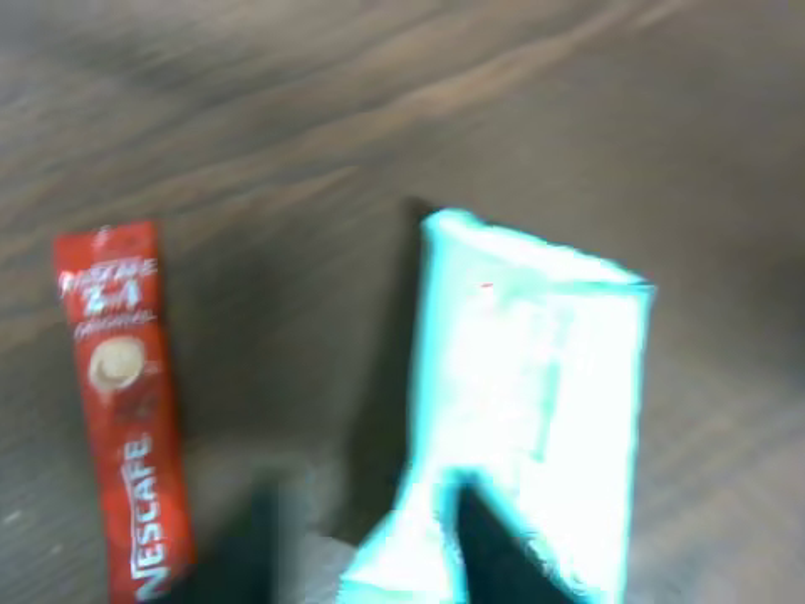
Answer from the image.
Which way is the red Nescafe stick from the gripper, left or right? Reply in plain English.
Left!

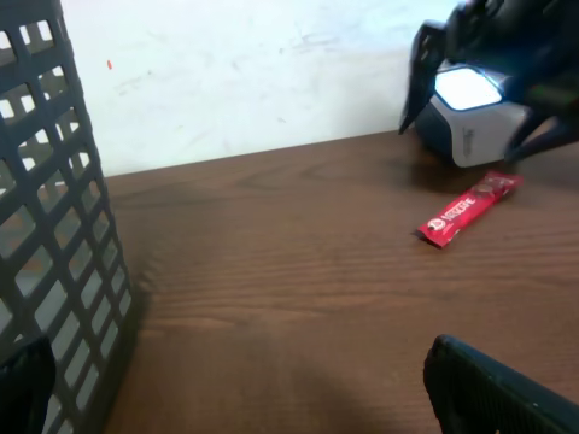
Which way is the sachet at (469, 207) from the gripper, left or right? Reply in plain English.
Right!

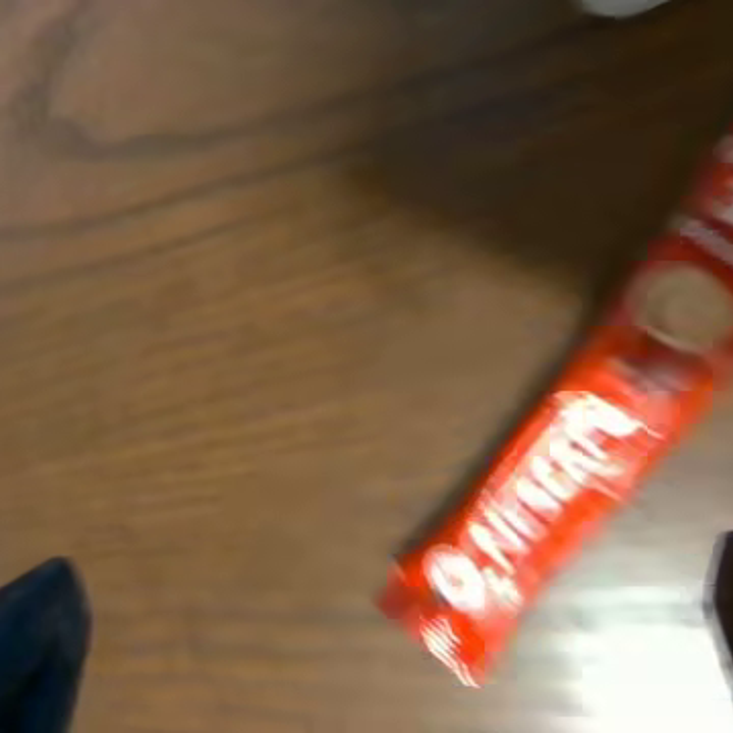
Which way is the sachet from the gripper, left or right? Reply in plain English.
Right!

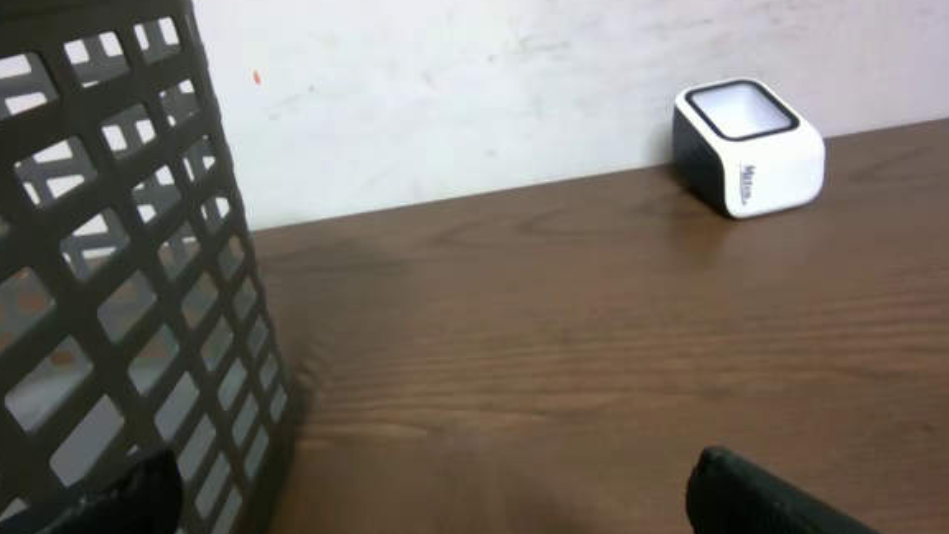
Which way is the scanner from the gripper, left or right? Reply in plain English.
Right!

